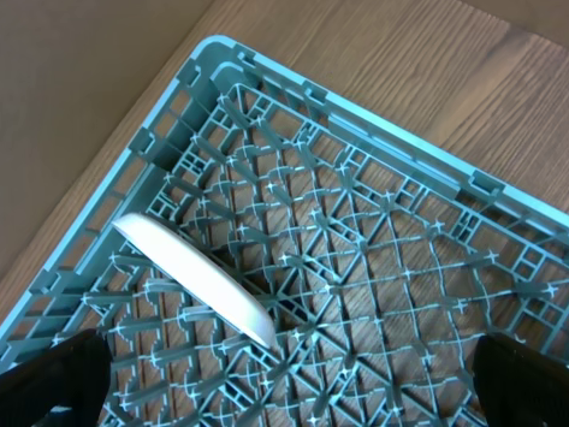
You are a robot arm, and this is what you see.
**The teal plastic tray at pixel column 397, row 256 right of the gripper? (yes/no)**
yes

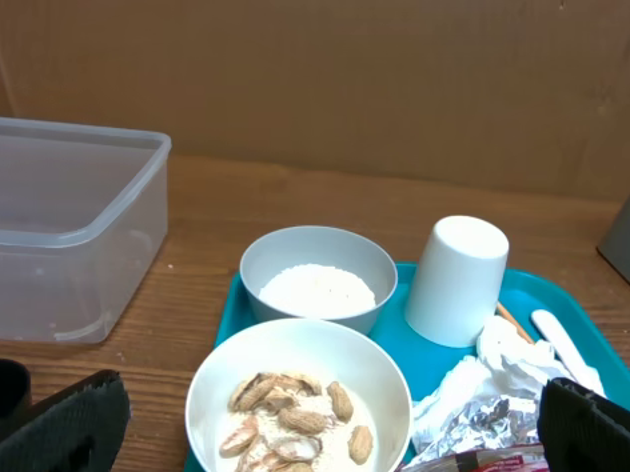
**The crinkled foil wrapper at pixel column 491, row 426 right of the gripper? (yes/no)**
yes

